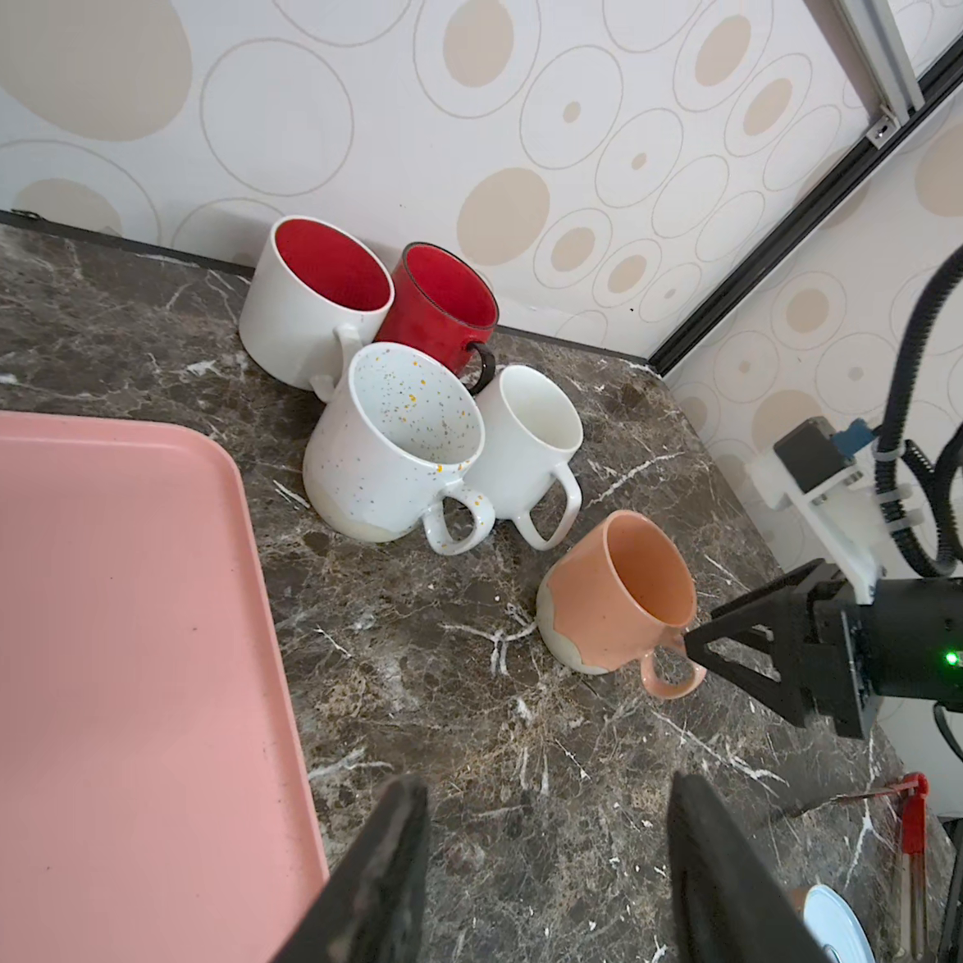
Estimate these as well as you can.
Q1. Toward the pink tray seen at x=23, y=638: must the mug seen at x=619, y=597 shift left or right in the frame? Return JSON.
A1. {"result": "left"}

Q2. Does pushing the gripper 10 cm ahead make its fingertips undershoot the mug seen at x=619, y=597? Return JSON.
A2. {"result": true}

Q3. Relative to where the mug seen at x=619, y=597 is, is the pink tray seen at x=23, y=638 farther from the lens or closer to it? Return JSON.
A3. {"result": "closer"}

